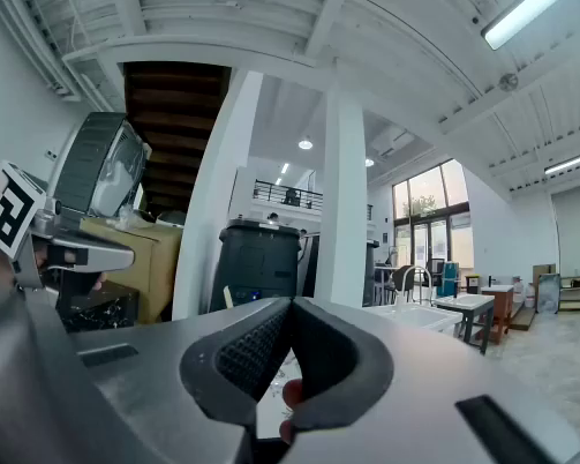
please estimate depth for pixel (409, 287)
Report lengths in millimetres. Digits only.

2425

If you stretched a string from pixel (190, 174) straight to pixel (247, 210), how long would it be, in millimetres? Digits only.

1253

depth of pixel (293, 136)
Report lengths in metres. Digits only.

5.302

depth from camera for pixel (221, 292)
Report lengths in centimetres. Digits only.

107.2

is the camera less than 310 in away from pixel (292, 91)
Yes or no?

yes

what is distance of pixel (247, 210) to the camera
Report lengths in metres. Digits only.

2.217

